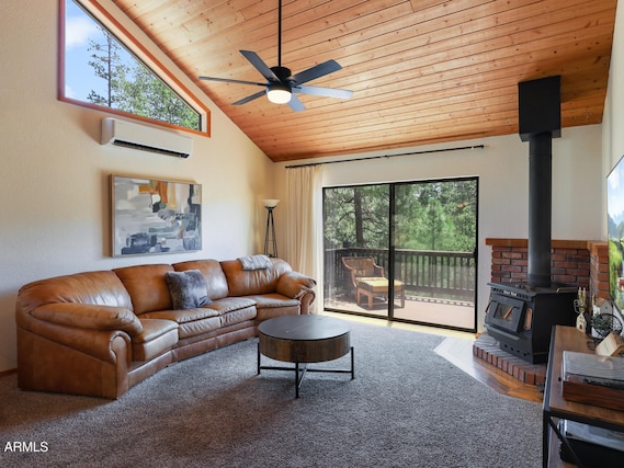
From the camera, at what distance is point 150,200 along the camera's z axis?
443 cm

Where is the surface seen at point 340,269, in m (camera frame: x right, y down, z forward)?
(0.44, 0.54, 5.84)

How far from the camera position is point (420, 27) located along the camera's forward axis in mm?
3274

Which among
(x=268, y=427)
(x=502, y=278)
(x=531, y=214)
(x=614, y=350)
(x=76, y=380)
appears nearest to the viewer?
(x=614, y=350)

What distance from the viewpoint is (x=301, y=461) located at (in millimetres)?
2072

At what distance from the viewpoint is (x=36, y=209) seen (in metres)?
3.54

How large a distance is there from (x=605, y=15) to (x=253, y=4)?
2896 millimetres

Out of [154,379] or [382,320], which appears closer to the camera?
[154,379]

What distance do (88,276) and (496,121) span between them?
4.49 m

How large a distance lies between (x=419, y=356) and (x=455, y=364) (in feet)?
1.16

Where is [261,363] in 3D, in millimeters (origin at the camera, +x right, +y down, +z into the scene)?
(-477, 1226, 3597)

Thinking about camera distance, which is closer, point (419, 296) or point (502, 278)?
point (502, 278)

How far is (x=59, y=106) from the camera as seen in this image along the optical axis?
3.70 m

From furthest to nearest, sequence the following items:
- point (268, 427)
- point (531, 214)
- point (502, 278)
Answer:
point (502, 278), point (531, 214), point (268, 427)

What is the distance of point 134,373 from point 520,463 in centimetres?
271

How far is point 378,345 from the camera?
408cm

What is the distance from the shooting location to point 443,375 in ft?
10.7

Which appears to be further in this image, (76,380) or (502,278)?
(502,278)

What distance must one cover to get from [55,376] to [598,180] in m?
5.25

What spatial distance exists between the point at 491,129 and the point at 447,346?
252cm

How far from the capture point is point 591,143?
3.87 meters

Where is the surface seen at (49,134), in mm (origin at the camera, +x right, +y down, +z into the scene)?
(-2462, -938, 3619)

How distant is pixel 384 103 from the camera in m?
4.34
